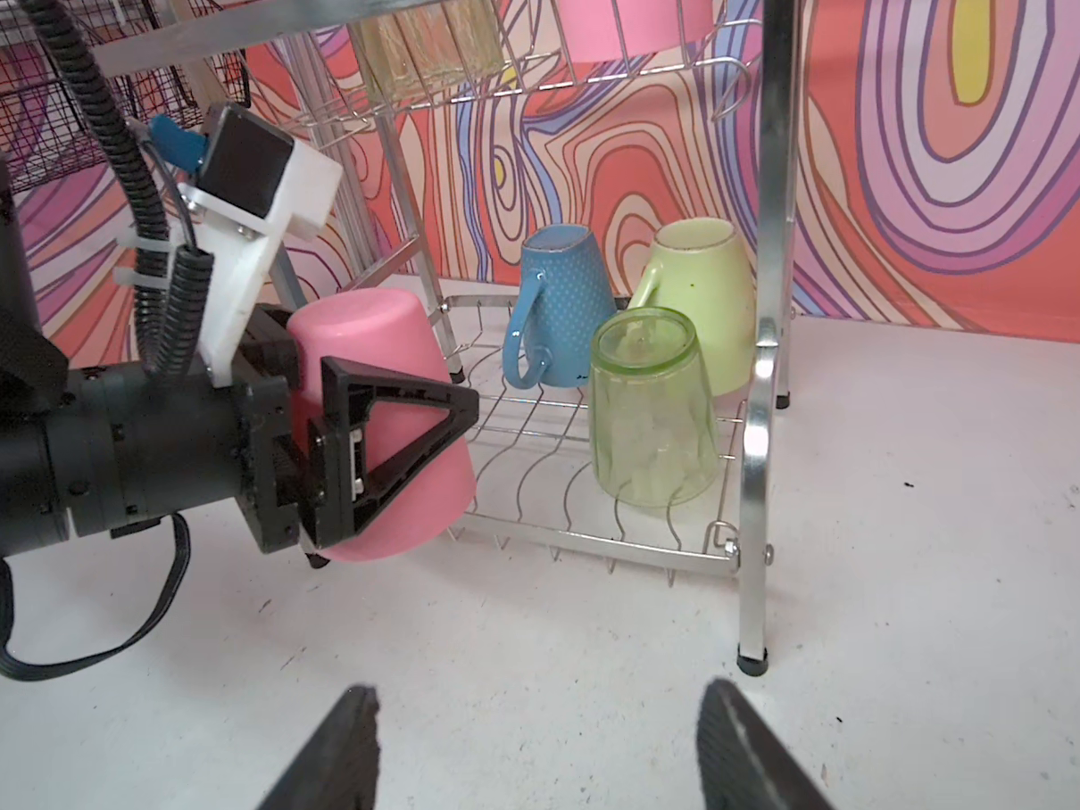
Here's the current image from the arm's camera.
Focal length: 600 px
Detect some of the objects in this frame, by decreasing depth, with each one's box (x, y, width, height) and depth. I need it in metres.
blue mug: [503, 225, 114, 164]; 0.444 m
yellow-green mug: [630, 218, 126, 178]; 0.396 m
green glass cup: [589, 307, 132, 201]; 0.335 m

